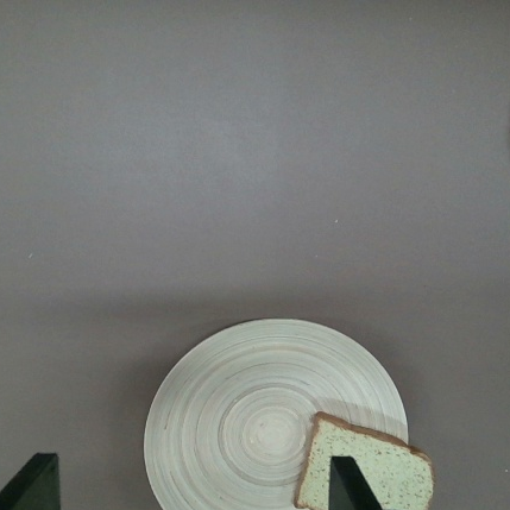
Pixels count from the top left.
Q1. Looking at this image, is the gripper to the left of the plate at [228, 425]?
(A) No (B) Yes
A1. B

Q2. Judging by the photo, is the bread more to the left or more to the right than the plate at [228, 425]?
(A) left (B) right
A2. B

